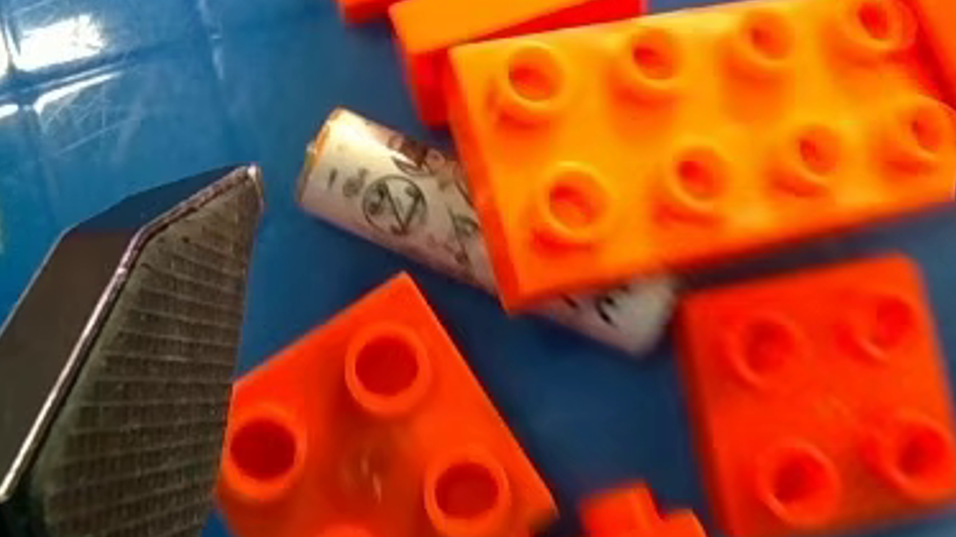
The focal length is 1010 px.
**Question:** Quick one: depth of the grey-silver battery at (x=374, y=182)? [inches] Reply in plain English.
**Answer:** From the viewpoint of this photo, the grey-silver battery at (x=374, y=182) is 5.0 in away.

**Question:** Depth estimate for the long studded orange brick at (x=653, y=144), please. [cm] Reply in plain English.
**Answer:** The camera sees the long studded orange brick at (x=653, y=144) at a depth of 11.7 cm.

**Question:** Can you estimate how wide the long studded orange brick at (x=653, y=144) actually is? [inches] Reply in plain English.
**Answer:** The estimated width of the long studded orange brick at (x=653, y=144) is 1.2 in.

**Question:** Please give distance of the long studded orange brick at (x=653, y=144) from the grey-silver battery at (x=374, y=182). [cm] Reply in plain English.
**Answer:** A straight line from the long studded orange brick at (x=653, y=144) to the grey-silver battery at (x=374, y=182) would be 3.5 cm long.

